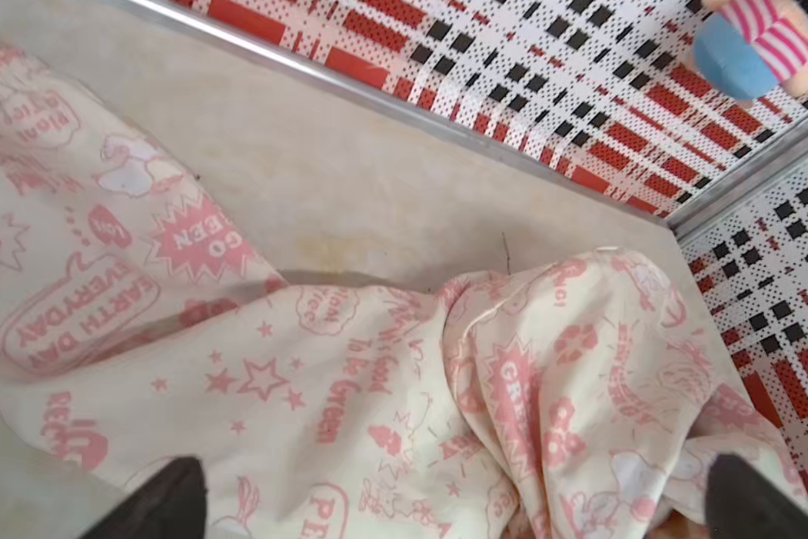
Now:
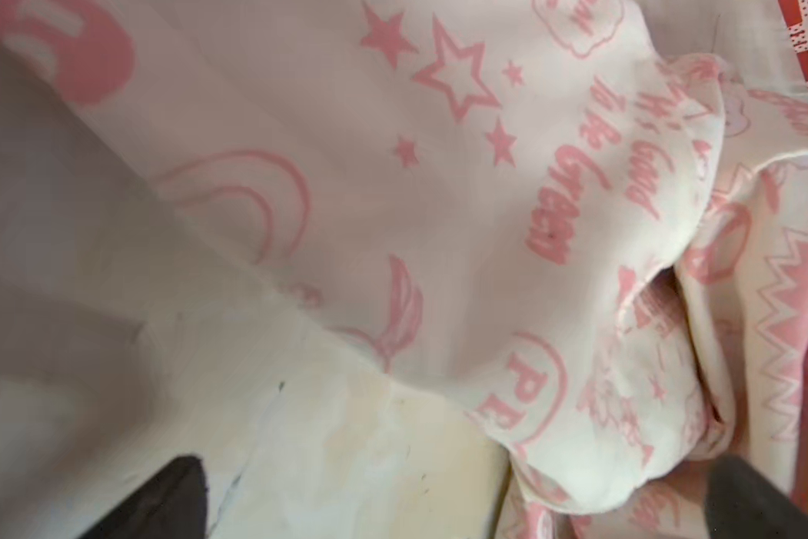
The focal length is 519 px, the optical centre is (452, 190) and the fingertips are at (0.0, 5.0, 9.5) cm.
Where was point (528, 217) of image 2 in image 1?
[316, 427]
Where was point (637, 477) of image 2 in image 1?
out of view
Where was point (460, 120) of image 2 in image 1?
[266, 399]
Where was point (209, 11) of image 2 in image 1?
[134, 413]
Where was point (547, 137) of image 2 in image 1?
[323, 383]
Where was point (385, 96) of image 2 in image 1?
[223, 407]
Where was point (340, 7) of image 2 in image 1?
[194, 381]
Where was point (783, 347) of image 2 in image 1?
[502, 425]
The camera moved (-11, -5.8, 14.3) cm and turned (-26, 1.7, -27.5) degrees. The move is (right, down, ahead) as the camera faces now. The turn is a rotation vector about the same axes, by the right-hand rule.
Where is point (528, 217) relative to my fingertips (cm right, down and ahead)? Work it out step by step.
Same point in image 1: (316, 427)
Lens distortion: small
Without the rotation = (316, 427) rotated by (26, -1.7, 27.5) degrees = (274, 100)
Shift in x = 274 - 528 = -254 px
Pixels from centre = 274 - 452 = -178 px
Depth = (focal length · move right - pixels from centre · move ahead) / shift = (519 · (-11) - (-178) · 14.3) / (-254) = (-5709 - (-2545.4)) / (-254) = -3163.6 / (-254) = 12.5 cm
Right of the camera = (x - centre x) · depth / focal length = (528 - 452) · 12.5 / 519 = 1.8 cm
Down from the camera = (y - centre y) · depth / focal length = (217 - 190) · 12.5 / 519 = 0.7 cm
Offset = (right, down, depth) - fingertips = (1.8, 0.7, 12.5) - (0.0, 5.0, 9.5) = (1.8, -4.3, 3.0) cm
Between the fingers? no
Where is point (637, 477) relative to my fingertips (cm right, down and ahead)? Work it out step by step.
Same point in image 1: out of view, so can't triangulate
Depth by eye ≈ 14.9 cm
Right of the camera ≈ 5.3 cm
Down from the camera ≈ 7.7 cm
Offset = (right, down, depth) - fingertips = (5.3, 7.7, 14.9) - (0.0, 5.0, 9.5) = (5.3, 2.7, 5.4) cm
Between the fingers? no
